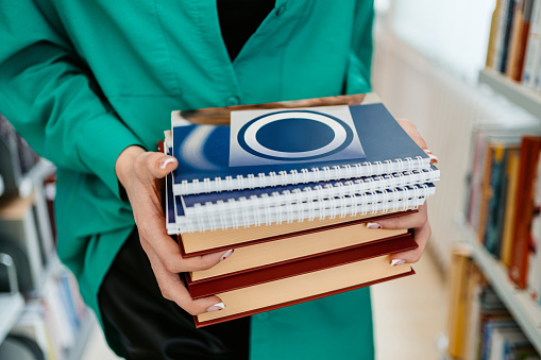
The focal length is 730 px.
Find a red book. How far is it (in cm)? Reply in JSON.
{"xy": [267, 234], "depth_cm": 61.3}
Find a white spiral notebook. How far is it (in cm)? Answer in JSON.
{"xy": [287, 208], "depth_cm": 57.6}
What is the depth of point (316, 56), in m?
0.773
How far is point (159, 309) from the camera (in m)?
0.765
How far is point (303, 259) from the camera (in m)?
0.656
